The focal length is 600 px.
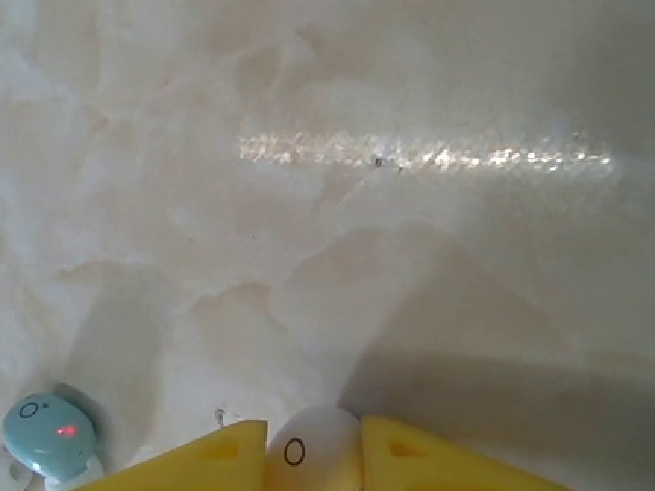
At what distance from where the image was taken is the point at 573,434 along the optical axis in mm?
84

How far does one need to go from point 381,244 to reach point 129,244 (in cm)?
5.6

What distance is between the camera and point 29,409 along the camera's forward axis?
13.0 cm

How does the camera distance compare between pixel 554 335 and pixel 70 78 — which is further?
pixel 70 78

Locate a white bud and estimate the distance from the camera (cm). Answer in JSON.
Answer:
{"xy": [305, 472], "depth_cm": 9.0}

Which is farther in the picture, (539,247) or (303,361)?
(303,361)

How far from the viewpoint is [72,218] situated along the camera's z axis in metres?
0.128

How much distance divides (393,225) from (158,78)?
0.175 feet

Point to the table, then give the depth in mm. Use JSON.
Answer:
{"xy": [428, 82], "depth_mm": 85}

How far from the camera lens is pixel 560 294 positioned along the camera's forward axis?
0.268ft

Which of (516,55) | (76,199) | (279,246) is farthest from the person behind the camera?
(76,199)

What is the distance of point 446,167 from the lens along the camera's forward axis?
0.086 m

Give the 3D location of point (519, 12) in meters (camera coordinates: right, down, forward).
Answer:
(0.025, -0.031, 0.078)

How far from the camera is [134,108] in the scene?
11.4 cm

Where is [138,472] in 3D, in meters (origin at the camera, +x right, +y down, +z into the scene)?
(-0.023, 0.028, 0.073)

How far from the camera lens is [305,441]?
92 mm

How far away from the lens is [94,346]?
132 mm

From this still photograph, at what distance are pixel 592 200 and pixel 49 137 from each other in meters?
0.109

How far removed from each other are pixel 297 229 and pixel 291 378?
1.06 inches
